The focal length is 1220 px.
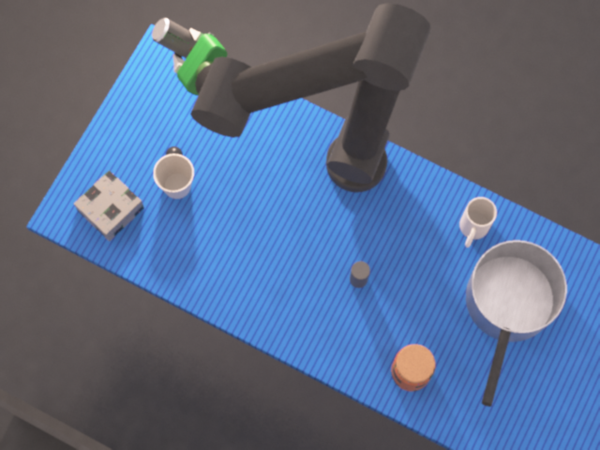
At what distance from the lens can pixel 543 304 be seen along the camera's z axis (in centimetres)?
267.0

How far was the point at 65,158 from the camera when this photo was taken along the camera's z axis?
11.790ft

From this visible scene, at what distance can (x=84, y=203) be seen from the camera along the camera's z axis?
267.2 cm

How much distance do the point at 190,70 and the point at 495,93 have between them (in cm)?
151.2

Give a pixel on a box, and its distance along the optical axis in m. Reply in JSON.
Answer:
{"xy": [109, 205], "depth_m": 2.672}

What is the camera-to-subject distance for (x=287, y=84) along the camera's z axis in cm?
219.2

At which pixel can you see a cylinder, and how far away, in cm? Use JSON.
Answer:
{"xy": [359, 274], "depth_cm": 260.7}

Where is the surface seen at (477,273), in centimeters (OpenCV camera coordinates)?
(39.2, 10.6, 268.9)

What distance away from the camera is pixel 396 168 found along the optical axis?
2.761 meters

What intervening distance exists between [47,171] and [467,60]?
4.264 feet

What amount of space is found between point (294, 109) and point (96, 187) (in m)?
0.488

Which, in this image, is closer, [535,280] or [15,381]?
[535,280]

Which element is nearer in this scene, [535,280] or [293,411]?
[535,280]

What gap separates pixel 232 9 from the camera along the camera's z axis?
12.256 feet

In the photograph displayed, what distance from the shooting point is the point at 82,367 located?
3419 millimetres

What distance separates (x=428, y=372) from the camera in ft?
8.277

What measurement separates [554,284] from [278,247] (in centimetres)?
60.7

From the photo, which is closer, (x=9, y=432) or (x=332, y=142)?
(x=332, y=142)

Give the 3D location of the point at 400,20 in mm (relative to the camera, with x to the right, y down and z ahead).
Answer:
(173, -352, 2097)
